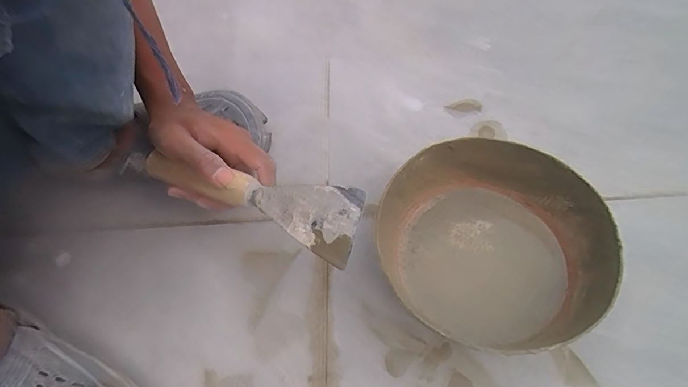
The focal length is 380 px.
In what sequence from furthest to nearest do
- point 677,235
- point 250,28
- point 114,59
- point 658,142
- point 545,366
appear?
point 250,28
point 658,142
point 677,235
point 545,366
point 114,59

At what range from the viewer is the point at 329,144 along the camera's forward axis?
0.452 m

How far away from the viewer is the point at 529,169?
355 mm

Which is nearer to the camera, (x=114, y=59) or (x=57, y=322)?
(x=114, y=59)

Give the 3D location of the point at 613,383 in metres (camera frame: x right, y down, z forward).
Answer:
(0.221, 0.156, 0.301)

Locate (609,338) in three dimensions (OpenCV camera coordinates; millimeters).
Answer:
(231, 126, 319)

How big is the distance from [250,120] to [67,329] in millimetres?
264

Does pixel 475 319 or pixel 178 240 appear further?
pixel 178 240

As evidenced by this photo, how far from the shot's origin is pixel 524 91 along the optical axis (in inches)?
19.03

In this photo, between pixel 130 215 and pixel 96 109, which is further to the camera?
pixel 130 215

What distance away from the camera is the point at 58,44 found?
9.13 inches

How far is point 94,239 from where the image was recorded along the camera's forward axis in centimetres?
41.8

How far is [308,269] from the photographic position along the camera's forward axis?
376 mm

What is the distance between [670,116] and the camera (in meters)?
0.443

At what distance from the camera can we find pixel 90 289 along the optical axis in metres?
0.386

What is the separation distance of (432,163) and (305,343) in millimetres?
201

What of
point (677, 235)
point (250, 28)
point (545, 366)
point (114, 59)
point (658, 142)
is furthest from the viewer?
point (250, 28)

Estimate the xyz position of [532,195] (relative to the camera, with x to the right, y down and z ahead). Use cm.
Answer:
(18.8, 0.2, 36.9)

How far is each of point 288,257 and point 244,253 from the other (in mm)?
46

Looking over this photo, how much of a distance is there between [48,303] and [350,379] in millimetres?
297

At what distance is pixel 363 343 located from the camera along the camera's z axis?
1.097ft

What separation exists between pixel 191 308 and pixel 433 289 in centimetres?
22.7

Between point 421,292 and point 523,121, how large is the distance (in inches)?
10.03
